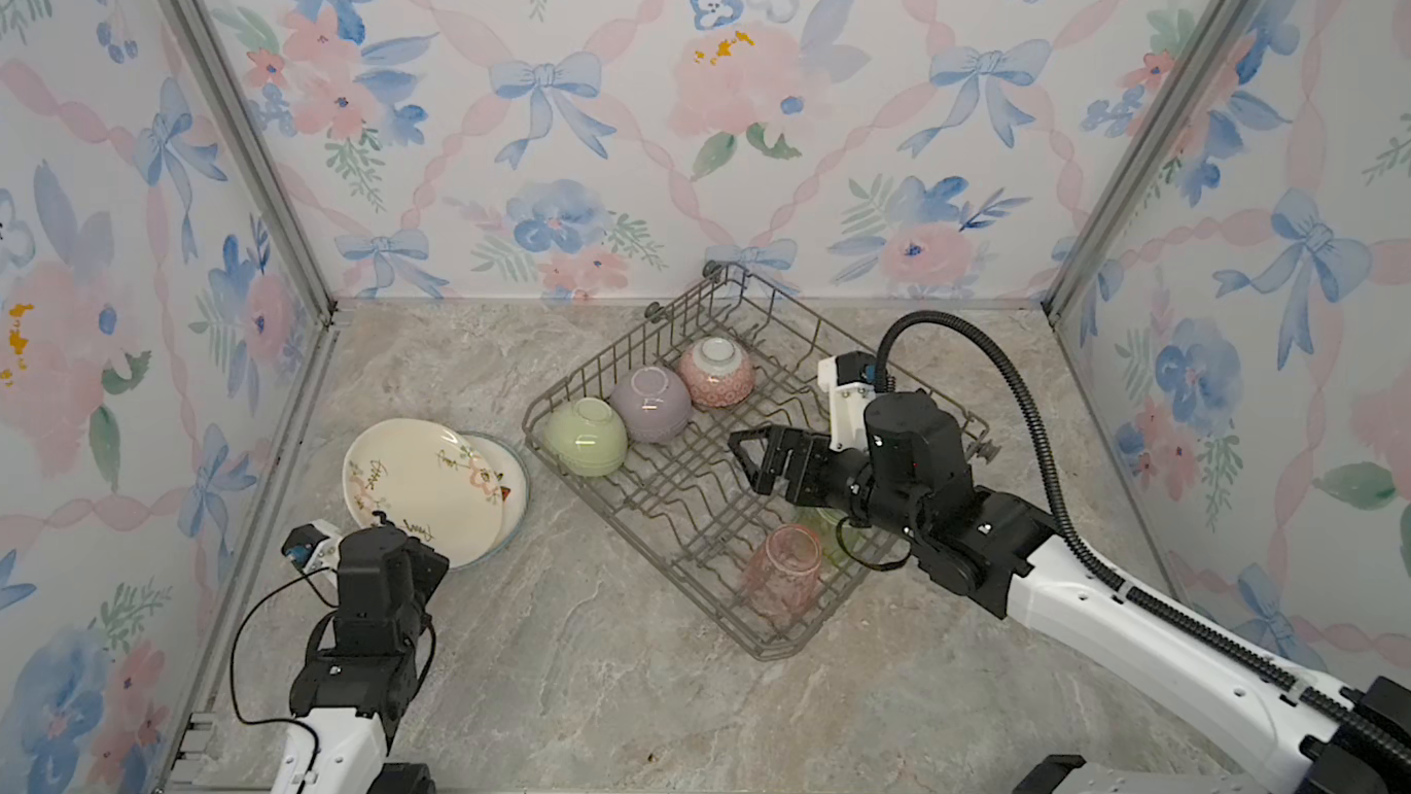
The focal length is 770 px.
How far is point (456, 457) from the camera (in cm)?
96.3
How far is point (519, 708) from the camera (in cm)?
84.4
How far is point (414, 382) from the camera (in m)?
1.131
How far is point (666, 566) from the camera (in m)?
0.880
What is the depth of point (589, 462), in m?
0.978
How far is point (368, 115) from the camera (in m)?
1.012
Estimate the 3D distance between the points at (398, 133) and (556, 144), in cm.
21.1
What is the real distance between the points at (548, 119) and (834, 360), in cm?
54.4
